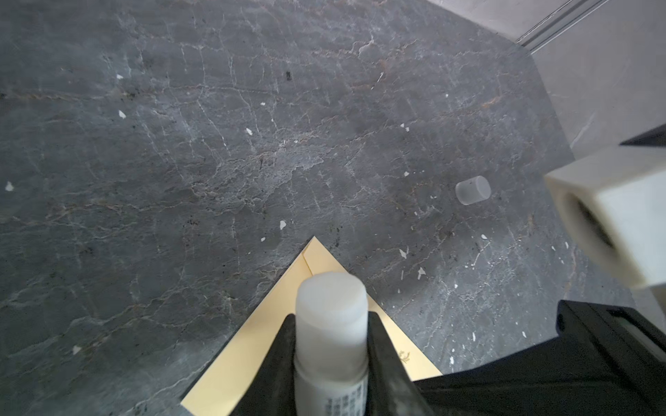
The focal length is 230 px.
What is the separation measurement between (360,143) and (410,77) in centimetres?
13.0

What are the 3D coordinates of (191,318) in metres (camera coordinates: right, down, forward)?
(-0.079, 0.057, 0.132)

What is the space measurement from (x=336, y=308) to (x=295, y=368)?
2.4 centimetres

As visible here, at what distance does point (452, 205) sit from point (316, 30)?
22.3 cm

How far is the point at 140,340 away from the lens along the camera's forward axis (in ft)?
0.40

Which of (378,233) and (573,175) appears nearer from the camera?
(573,175)

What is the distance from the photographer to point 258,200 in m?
0.16

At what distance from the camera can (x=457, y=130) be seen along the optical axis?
0.30m

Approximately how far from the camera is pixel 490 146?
1.067 ft

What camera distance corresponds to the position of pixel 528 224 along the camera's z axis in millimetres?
323

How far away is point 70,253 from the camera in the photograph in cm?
11.6

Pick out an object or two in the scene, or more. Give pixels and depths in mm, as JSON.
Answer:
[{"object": "small translucent cap", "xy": [473, 190], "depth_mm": 252}]

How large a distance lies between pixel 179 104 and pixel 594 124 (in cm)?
73.6

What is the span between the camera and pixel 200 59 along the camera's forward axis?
0.545 ft

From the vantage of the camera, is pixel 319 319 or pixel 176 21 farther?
pixel 176 21

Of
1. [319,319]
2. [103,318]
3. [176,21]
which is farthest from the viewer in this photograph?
[176,21]

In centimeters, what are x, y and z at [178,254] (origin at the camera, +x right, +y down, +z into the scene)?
(-9.0, 2.5, 13.6)

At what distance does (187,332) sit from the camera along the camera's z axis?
131mm
